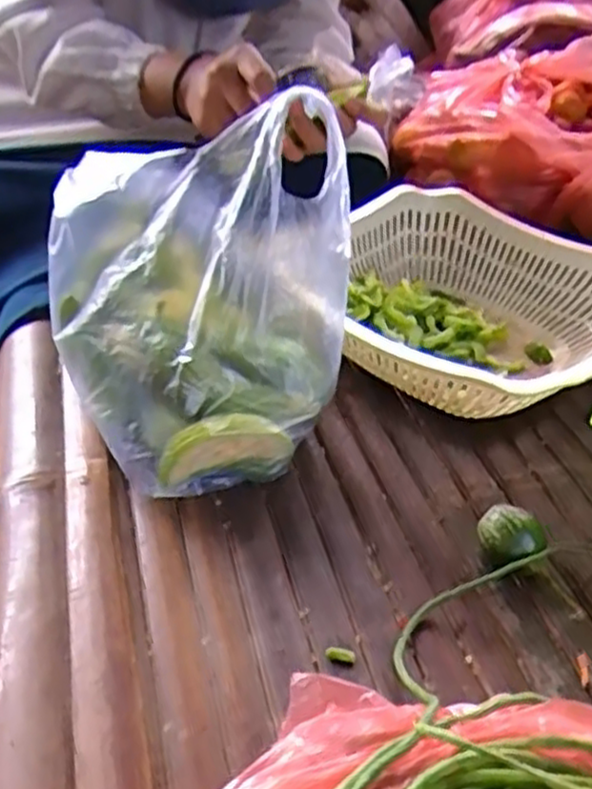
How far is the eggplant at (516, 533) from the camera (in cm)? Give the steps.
Edge pixels: (482, 556), (545, 532)
True size: about 4.4 cm
Size in the image = sqrt((545 - 482)^2 + (556 - 532)^2) = 67 px
Focal length: about 750 px
Distance from the camera = focal length * true size / size in the image = 750 * 4.4 / 67 = 49.3 cm
